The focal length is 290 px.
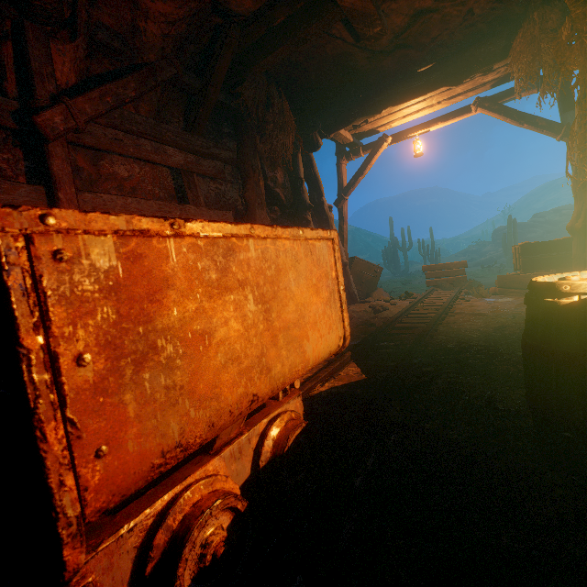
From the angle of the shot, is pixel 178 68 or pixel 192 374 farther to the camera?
pixel 178 68

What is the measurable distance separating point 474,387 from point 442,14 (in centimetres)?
466

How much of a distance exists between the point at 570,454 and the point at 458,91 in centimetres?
733

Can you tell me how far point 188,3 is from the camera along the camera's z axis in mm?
3023

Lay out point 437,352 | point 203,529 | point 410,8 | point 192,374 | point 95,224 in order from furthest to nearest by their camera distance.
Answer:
point 410,8
point 437,352
point 203,529
point 192,374
point 95,224

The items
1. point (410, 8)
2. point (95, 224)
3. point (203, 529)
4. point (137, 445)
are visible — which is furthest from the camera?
point (410, 8)

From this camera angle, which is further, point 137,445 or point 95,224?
point 137,445

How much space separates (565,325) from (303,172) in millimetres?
5848

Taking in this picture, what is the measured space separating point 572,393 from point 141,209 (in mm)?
3866

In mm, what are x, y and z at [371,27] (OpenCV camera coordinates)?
(924, -3128, 3457)

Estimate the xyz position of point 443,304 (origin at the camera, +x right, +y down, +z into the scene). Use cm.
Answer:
(307, 22, 600)

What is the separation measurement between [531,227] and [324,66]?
3492cm

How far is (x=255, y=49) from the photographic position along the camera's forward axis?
153 inches

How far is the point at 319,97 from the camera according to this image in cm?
523

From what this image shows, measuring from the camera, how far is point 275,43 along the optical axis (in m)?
3.71

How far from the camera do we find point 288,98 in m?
5.15

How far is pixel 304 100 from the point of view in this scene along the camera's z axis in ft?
17.2

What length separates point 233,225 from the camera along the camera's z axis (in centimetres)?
106

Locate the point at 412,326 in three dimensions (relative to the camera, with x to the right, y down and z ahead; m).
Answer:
(2.00, 0.56, 4.95)

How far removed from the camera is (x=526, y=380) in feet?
5.34

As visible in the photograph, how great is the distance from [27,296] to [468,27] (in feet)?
19.4

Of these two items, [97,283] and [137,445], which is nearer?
[97,283]

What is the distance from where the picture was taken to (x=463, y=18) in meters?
3.92
